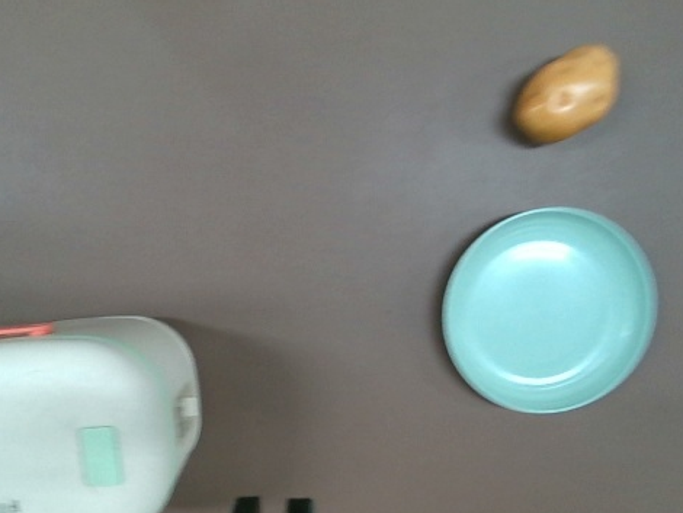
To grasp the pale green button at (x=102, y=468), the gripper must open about 1.1 inches.
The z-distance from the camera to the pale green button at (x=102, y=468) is 15.4 inches.
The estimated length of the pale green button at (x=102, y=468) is 1.7 inches.
